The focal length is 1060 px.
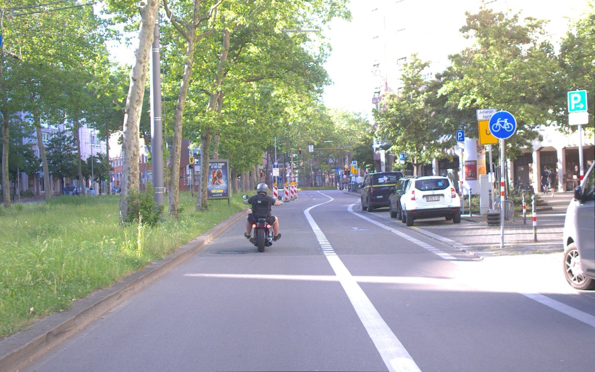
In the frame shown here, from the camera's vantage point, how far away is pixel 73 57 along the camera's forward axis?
60992mm

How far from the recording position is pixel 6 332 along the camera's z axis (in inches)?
380

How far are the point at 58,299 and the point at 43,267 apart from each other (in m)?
2.05

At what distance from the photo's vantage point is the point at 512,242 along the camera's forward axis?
2598 cm

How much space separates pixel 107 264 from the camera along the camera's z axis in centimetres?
1522

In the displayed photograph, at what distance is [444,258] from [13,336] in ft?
45.1

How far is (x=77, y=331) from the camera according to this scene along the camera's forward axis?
1079 centimetres

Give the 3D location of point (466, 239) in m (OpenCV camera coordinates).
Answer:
(4.60, 1.52, 28.51)

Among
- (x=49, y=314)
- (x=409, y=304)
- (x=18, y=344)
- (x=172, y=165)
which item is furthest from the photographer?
(x=172, y=165)

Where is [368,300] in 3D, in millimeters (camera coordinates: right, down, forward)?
(969, 1570, 14175)

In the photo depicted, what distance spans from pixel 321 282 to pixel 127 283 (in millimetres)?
3372

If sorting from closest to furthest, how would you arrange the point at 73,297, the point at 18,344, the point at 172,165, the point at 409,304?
the point at 18,344, the point at 73,297, the point at 409,304, the point at 172,165

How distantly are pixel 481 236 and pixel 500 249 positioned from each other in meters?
5.70

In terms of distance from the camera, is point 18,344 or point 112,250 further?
point 112,250

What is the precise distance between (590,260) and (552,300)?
73cm

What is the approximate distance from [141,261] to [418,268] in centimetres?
530

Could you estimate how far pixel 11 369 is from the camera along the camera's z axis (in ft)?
27.4

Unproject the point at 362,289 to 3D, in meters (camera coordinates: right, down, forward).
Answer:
(1.00, 1.58, 15.85)

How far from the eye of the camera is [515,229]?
31.5 metres

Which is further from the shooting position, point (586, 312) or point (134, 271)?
point (134, 271)

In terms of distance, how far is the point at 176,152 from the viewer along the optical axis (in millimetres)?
36105

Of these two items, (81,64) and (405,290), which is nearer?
(405,290)

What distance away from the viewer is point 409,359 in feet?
30.6
